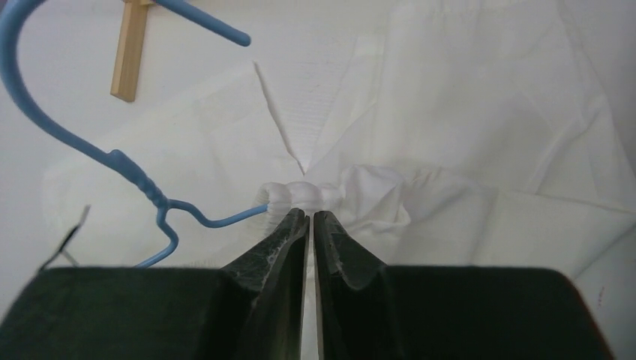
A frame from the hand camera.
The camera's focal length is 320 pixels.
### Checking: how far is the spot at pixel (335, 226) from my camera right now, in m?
0.120 m

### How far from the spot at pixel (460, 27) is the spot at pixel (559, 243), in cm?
20.4 cm

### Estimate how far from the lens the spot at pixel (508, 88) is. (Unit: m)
0.275 m

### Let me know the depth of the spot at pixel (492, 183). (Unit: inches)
10.3 in

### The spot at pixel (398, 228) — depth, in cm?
25.9 cm

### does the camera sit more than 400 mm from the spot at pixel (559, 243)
nope

